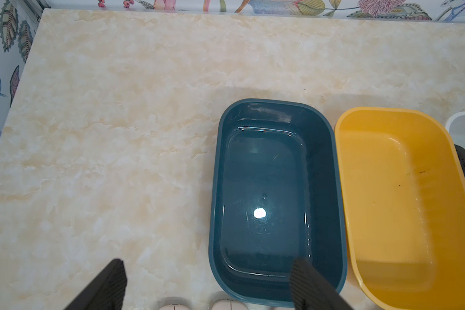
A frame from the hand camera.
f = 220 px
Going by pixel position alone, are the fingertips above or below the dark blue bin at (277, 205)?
below
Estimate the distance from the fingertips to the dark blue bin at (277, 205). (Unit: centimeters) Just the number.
27.0
